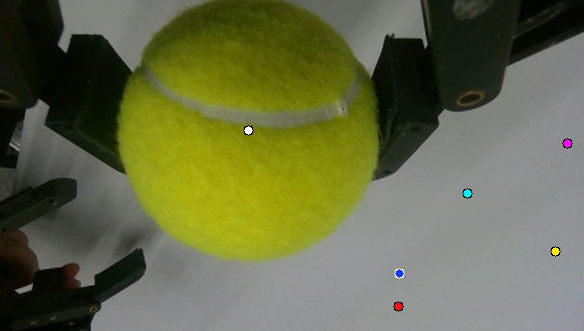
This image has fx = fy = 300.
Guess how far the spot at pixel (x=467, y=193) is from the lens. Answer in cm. 18.5 centimeters
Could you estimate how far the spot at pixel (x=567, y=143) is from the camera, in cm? 16.1 centimeters
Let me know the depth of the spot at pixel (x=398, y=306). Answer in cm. 23.5 centimeters
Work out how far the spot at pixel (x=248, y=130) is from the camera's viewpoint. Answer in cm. 4.5 centimeters
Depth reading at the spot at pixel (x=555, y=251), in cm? 18.8 centimeters
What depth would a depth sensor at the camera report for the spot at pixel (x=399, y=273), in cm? 22.1 centimeters
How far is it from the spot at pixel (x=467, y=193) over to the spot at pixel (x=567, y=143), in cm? 5.5 centimeters
